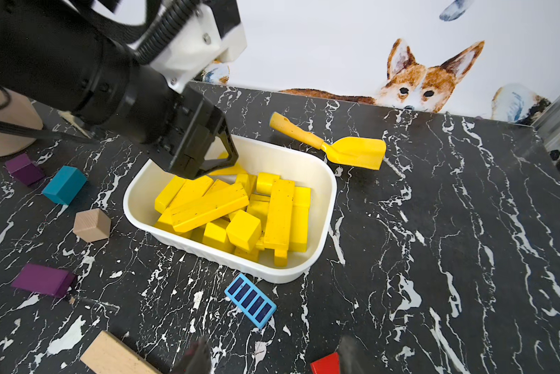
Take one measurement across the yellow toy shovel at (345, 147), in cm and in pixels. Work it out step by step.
True size ≈ 18.1 cm
Edges: (277, 130), (383, 157)
Size in the image = √((383 - 277)² + (157 - 130)²) = 109 px
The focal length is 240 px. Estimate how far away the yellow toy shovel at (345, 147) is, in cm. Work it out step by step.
Distance = focal length · true size / size in the image = 240 · 18.1 / 109 = 39.9 cm
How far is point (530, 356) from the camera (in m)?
0.254
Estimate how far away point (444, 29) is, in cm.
39.5
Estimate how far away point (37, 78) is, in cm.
12.1
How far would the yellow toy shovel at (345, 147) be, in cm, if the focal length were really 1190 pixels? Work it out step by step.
Distance = focal length · true size / size in the image = 1190 · 18.1 / 109 = 197.6 cm
